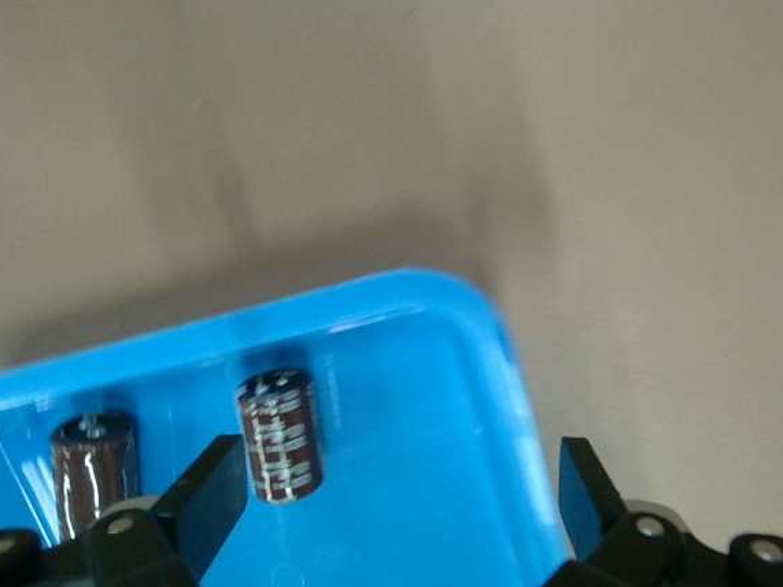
Along the approach direction, how far must the gripper still advance to reach the brown electrolytic capacitor @ (277, 409), in centimetres? Just the number.
3.8
In the wrist view, how should the gripper be shifted to sit in line with the brown electrolytic capacitor @ (277, 409), in centimetres? Just the number. Count left and up as positive.
(+5.0, +0.4)
